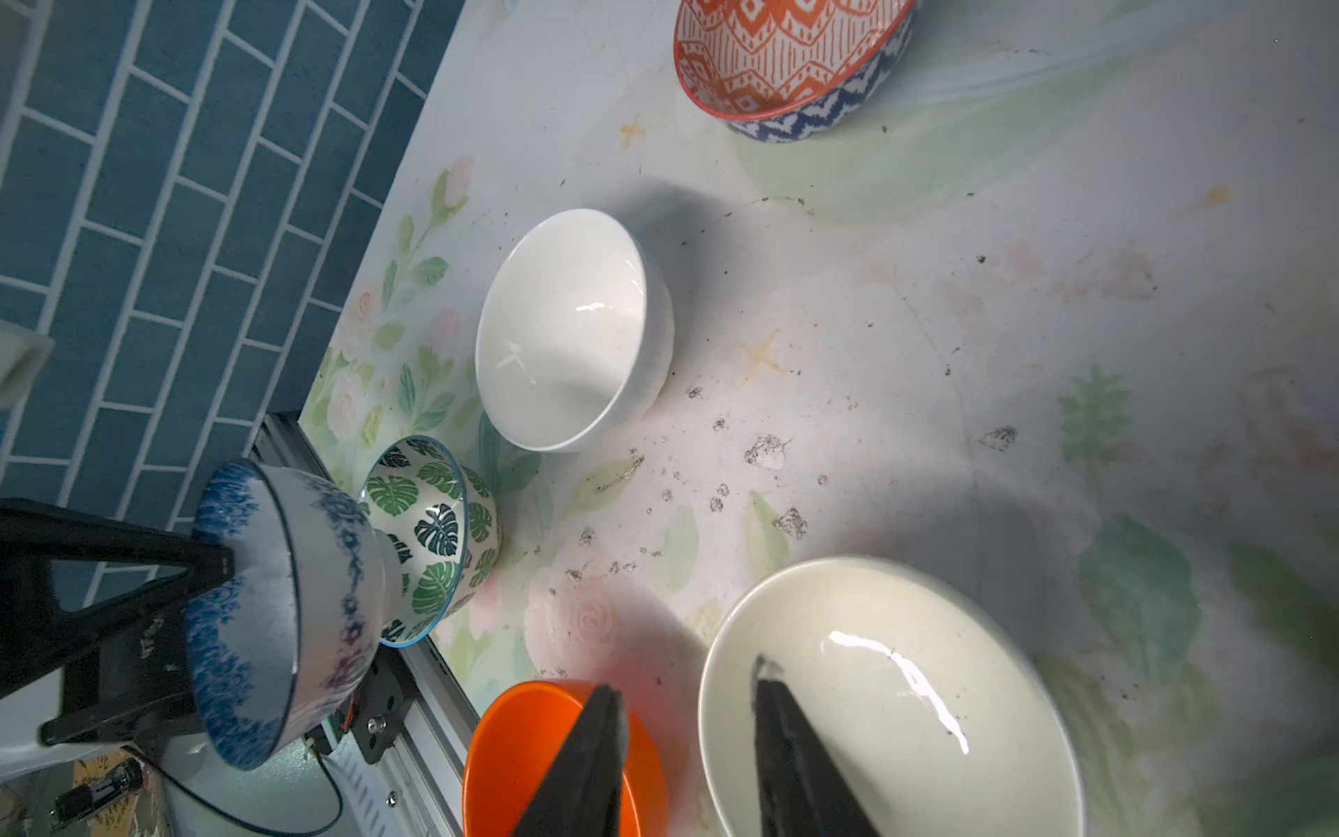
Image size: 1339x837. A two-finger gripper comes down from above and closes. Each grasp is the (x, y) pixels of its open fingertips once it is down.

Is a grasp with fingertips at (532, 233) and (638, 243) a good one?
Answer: No

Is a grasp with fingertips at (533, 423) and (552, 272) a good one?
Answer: No

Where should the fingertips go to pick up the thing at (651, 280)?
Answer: [[610, 394], [674, 442]]

